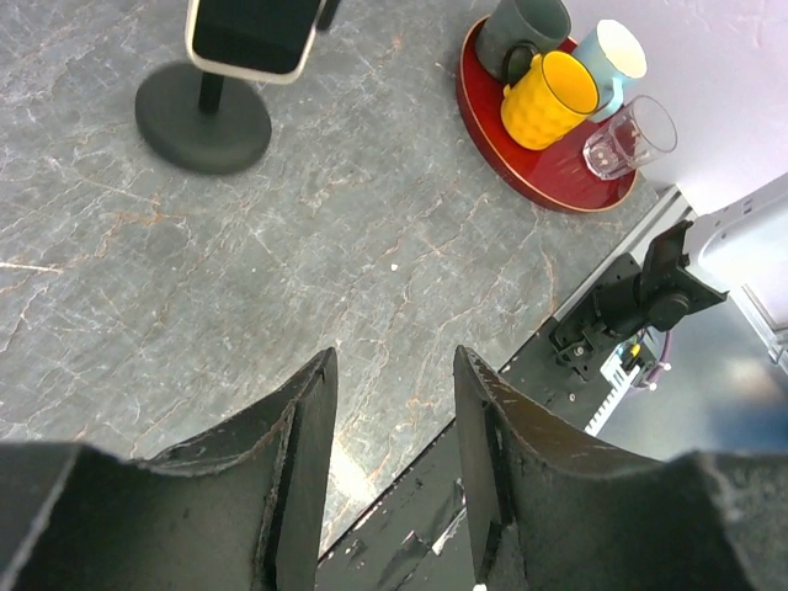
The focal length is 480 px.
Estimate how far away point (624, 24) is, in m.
0.68
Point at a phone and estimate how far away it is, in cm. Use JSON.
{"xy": [253, 40], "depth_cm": 30.8}
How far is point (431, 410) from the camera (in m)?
0.45
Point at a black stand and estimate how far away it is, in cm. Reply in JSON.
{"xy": [198, 136], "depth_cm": 40.9}
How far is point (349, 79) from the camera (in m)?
0.53
